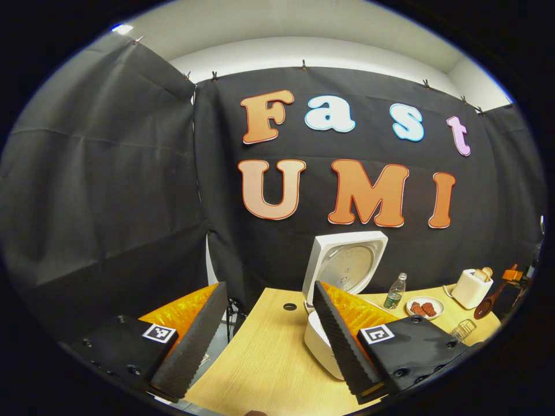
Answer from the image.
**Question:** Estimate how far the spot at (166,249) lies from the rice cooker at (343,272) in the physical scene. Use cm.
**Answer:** I'd say 66.1 cm.

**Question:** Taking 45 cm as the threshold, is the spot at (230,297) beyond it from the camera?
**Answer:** Yes

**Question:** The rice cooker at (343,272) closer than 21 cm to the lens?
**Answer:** No

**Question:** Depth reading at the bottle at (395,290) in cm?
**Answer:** I'd estimate 51.0 cm.

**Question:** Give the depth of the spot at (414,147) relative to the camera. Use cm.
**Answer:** Estimated at 65.1 cm.

